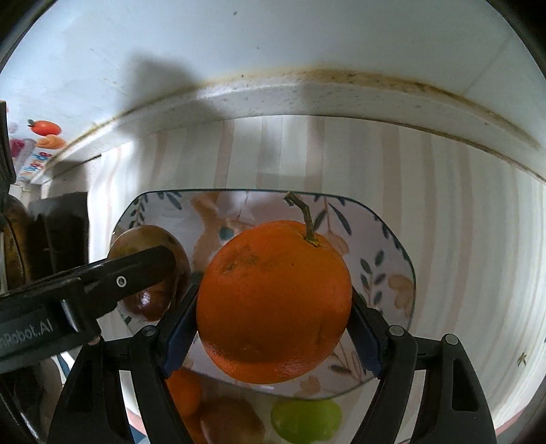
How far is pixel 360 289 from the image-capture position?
14.3 cm

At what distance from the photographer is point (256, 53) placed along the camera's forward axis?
0.334 feet

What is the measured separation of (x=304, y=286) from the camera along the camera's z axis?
0.076 m

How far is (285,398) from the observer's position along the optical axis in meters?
0.137

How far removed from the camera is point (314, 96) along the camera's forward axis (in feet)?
0.432

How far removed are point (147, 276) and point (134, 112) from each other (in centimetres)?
17.8

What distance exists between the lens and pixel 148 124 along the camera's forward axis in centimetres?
17.1

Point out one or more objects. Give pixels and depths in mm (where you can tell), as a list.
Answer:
- plate (385, 246): 124 mm
- green fruit (305, 422)
- large orange (273, 300): 75 mm
- apple (149, 300): 104 mm

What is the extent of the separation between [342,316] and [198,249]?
0.132m

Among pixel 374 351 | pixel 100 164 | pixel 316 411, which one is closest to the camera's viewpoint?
pixel 374 351

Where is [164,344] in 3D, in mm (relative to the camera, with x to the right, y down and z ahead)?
(-38, 40, 61)

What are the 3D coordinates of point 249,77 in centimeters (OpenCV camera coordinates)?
(-1.7, -11.5, 12.6)

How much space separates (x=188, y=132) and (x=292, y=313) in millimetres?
195

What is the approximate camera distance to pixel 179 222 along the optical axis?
0.173 meters

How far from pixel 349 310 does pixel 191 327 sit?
2.76 inches

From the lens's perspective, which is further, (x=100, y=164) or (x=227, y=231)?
(x=100, y=164)

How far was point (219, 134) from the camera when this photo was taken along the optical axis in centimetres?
17.7

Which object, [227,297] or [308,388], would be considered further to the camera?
[308,388]
